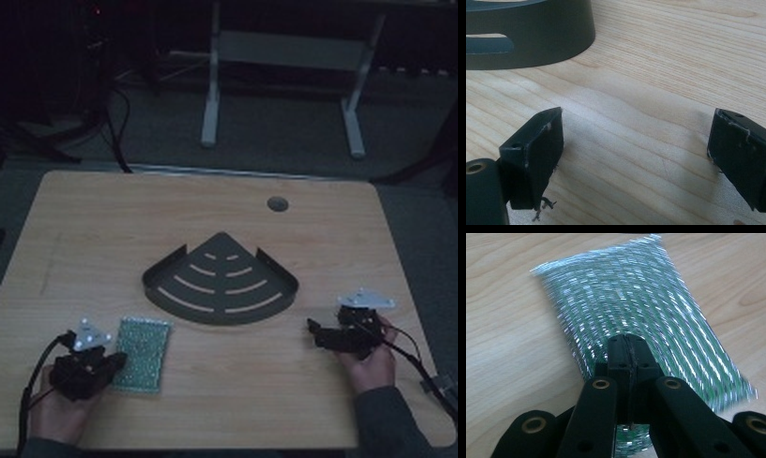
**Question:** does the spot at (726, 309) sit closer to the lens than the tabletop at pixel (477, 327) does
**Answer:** no

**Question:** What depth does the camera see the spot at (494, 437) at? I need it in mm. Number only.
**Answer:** 102

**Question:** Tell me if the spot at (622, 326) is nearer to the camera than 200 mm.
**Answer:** yes

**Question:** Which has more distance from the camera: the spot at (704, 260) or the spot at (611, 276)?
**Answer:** spot at (704, 260)

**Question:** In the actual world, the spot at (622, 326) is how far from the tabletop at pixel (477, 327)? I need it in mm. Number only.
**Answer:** 91

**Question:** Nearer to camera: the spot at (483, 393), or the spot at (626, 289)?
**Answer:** spot at (483, 393)

